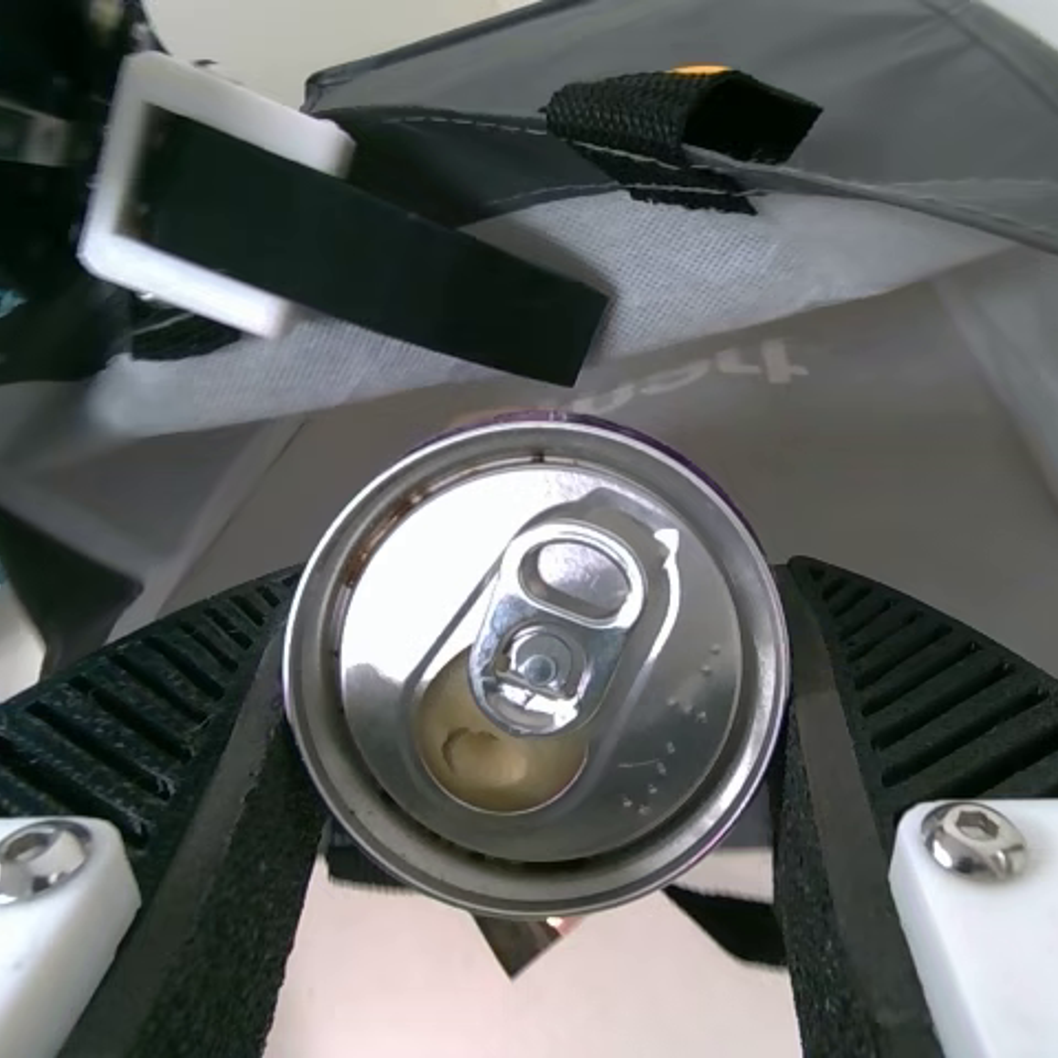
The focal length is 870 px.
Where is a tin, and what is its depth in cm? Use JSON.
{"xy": [536, 644], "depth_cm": 9.1}
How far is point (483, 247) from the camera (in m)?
0.166
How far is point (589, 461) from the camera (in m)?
0.095
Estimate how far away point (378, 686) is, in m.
0.093
